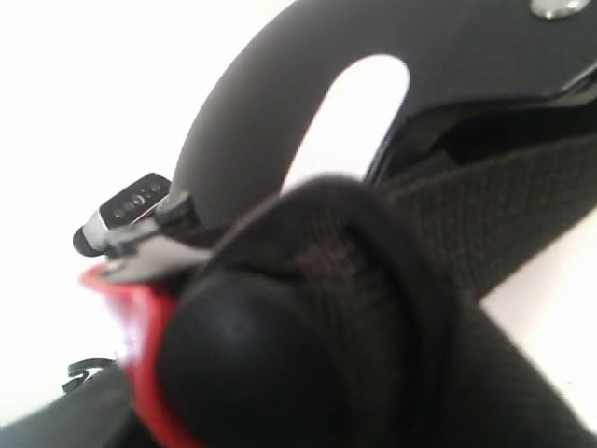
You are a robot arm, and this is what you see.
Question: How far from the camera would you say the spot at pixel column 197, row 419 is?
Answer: 6.4 cm

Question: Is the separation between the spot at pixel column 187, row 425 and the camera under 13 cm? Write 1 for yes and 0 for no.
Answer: 1

